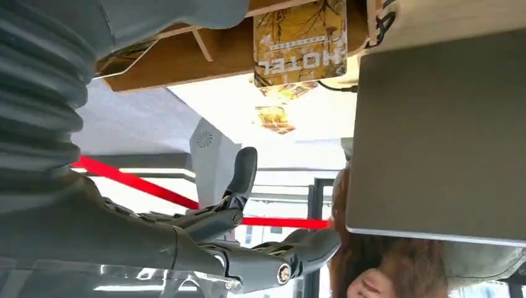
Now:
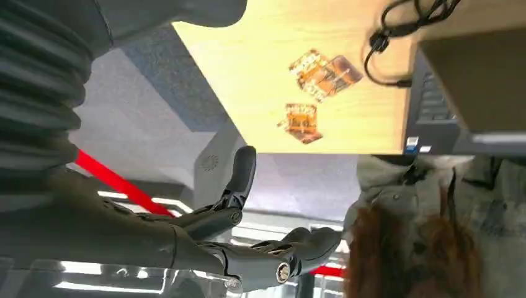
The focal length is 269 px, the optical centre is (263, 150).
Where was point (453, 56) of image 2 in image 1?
[378, 92]
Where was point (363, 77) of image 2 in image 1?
[318, 85]
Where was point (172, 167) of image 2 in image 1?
[172, 139]
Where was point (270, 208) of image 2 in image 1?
[273, 165]
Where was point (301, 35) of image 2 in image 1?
hidden
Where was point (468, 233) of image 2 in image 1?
hidden
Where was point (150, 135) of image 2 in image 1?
[144, 112]
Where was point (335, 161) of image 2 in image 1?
hidden
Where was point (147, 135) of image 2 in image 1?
[141, 111]
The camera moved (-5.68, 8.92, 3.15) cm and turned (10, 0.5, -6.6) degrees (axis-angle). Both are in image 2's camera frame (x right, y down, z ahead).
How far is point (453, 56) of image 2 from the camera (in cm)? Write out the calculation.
Match in image 1: (378, 92)
Lens distortion: small
Without the rotation = (378, 92) rotated by (-10, -0.5, 6.6) degrees = (376, 153)
Shift in y = 153 - 56 = 97 px
Pixels from centre = 153 - 150 = 3 px
Depth = (focal length * move down - pixels from centre * move ahead) / shift = (269 * 8.92 - 3 * 3.15) / 97 = (2399.48 - 9.45) / 97 = 2390.03 / 97 = 24.6 cm
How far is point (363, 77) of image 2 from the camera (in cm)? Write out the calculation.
Match in image 1: (318, 85)
Lens distortion: small
Without the rotation = (318, 85) rotated by (-10, -0.5, 6.6) degrees = (319, 139)
Shift in y = 139 - 77 = 62 px
Pixels from centre = 139 - 150 = -11 px
Depth = (focal length * move down - pixels from centre * move ahead) / shift = (269 * 8.92 - (-11) * 3.15) / 62 = (2399.48 - (-34.65)) / 62 = 2434.13 / 62 = 39.3 cm
